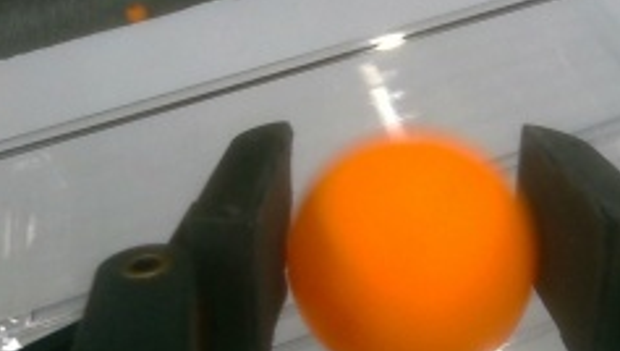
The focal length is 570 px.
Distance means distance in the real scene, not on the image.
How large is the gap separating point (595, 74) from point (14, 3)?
129.0 centimetres

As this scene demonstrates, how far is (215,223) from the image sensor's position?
72 millimetres

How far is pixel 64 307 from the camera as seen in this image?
7.12 inches

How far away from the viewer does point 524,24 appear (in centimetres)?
21.7

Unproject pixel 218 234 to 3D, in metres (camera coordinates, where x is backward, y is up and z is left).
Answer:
(-0.073, -0.007, 0.011)

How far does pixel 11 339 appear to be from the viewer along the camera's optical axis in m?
0.18

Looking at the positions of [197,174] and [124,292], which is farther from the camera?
[197,174]

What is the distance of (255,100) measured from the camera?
21.2 centimetres

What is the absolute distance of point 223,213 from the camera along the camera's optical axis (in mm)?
74

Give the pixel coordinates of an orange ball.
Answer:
(406, 255)

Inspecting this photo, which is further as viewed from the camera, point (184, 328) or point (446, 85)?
point (446, 85)

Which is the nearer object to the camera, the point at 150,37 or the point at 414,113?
the point at 414,113

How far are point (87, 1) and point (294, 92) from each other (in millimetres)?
1139

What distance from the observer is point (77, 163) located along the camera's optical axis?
0.21 meters

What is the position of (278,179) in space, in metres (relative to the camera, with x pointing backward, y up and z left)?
(-0.088, 0.000, 0.005)

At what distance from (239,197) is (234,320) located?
16 mm

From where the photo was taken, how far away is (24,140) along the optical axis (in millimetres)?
127

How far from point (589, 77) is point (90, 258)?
184mm
